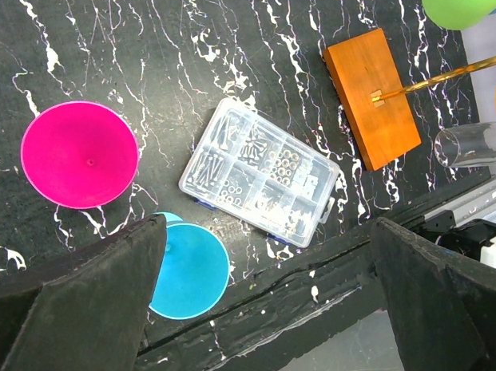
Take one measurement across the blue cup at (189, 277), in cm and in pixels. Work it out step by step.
True span: about 8.3 cm
Edge pixels: (186, 318), (194, 224)
Span in pixels = sqrt((194 - 186)^2 + (318 - 224)^2) = 94 px
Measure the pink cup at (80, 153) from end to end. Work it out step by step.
True span: about 8.3 cm
Edge pixels: (41, 193), (118, 116)
Span in pixels = sqrt((118 - 41)^2 + (193 - 116)^2) = 109 px
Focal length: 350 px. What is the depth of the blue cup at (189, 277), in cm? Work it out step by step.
Depth = focal length * true span / span in pixels = 350 * 8.3 / 94 = 30.9 cm
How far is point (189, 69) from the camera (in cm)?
46.5
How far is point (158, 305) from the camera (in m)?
0.297
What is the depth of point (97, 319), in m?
0.092
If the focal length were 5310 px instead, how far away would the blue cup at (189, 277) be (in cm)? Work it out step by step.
Depth = focal length * true span / span in pixels = 5310 * 8.3 / 94 = 468.9 cm
